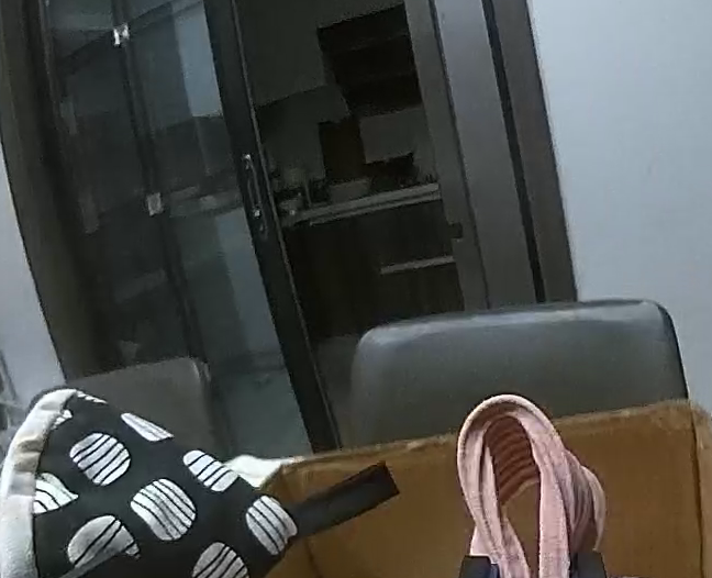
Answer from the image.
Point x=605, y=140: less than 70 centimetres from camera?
No.

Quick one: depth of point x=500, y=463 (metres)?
0.128 metres.

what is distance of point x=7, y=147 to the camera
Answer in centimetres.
187.3 centimetres.

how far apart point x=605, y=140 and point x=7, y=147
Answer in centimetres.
169.6 centimetres.

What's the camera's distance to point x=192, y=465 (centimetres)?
18.8 centimetres.

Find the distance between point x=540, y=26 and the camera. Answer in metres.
1.282 metres.

